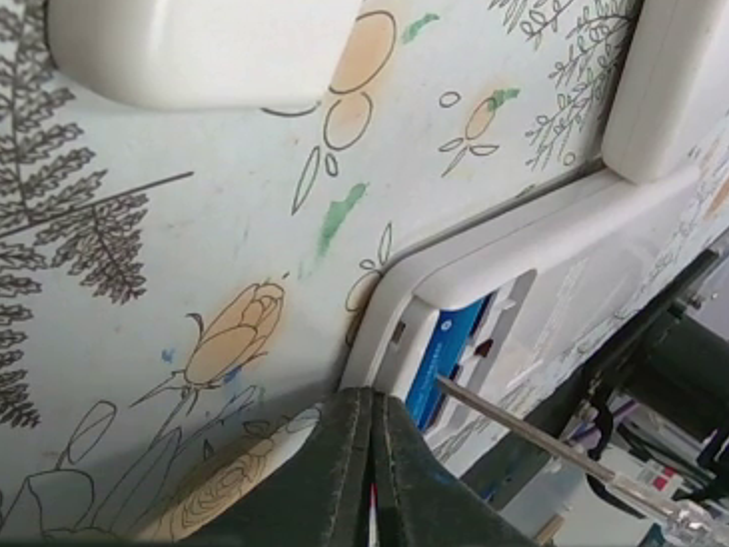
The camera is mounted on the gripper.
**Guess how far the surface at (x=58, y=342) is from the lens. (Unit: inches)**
Its depth is about 3.4in.

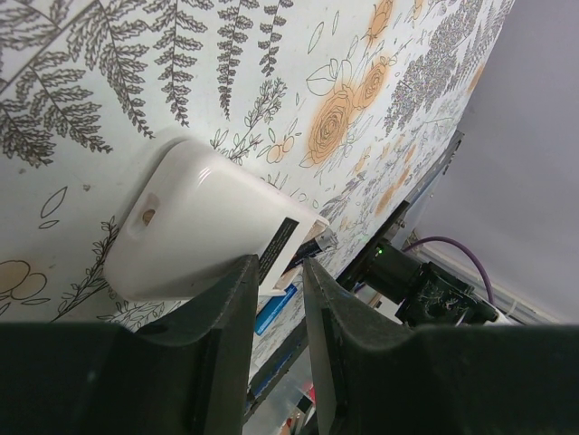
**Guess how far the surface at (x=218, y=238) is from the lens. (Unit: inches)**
Its depth is about 4.9in.

